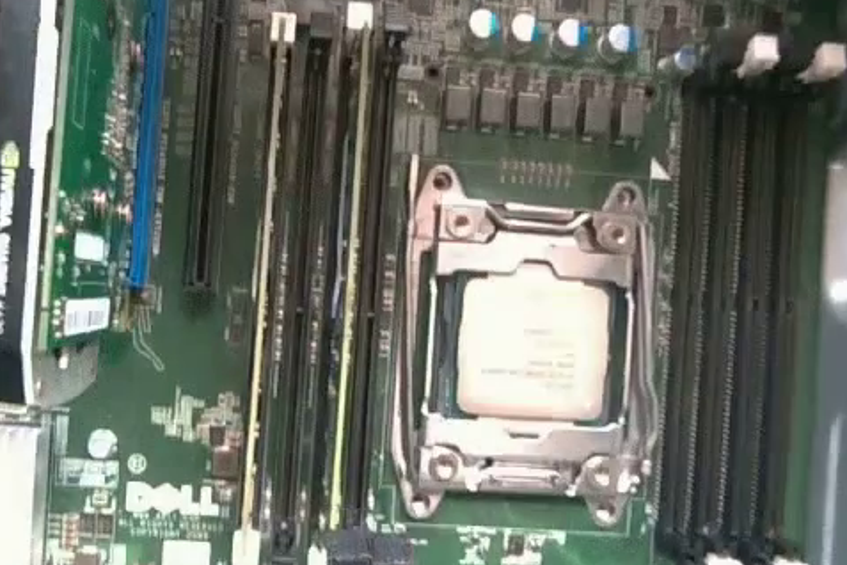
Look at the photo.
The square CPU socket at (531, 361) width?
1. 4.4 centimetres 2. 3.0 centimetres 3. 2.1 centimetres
1
